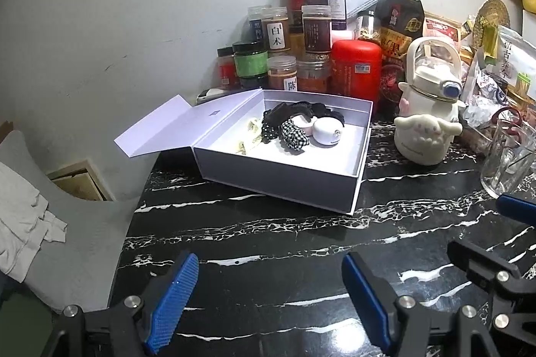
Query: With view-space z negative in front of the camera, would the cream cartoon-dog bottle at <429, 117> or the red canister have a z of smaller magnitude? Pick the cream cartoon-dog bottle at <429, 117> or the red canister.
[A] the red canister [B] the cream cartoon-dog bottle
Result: B
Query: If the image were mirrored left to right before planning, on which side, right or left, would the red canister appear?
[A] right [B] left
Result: B
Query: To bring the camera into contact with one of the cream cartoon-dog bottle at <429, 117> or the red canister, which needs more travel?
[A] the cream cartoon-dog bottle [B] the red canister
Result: B
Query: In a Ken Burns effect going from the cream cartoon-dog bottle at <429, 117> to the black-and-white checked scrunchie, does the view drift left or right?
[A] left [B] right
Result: A
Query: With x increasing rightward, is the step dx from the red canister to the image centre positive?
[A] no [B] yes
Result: A
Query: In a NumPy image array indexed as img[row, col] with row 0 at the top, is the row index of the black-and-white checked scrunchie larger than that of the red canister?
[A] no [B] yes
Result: B
